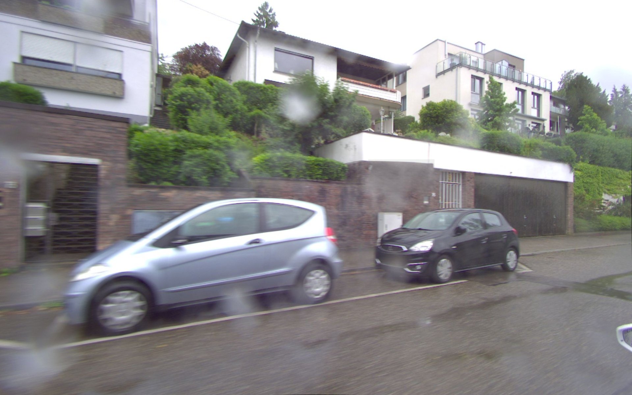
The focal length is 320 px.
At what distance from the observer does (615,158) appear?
79.0 feet

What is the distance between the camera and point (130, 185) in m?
7.47

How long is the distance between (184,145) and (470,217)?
7635mm

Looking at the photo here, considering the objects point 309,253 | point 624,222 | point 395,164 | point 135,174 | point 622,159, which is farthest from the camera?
point 622,159

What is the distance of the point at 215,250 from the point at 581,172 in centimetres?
2562

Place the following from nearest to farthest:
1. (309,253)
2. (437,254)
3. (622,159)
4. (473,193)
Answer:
(309,253), (437,254), (473,193), (622,159)

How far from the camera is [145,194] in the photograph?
7.61 meters

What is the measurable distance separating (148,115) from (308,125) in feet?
29.6

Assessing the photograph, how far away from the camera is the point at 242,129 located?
15.9 m

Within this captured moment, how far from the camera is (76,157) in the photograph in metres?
6.97

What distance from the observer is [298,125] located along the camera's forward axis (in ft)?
39.0

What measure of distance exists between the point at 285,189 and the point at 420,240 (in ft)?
14.4

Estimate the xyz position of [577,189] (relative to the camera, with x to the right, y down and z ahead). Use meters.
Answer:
(17.03, -0.67, 21.30)

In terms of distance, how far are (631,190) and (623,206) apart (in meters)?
5.34

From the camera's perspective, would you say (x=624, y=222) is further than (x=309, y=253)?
Yes

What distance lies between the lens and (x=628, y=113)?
68998 mm

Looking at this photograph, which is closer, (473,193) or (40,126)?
(40,126)

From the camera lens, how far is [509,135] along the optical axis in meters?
15.7

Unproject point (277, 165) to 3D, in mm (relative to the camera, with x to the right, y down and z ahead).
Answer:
(-1244, -1002, 9830)

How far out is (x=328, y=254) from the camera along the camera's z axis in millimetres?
5031

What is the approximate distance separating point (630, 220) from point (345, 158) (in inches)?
827

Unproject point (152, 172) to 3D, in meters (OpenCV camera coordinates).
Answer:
(-4.40, -0.70, 8.61)

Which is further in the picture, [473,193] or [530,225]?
[530,225]
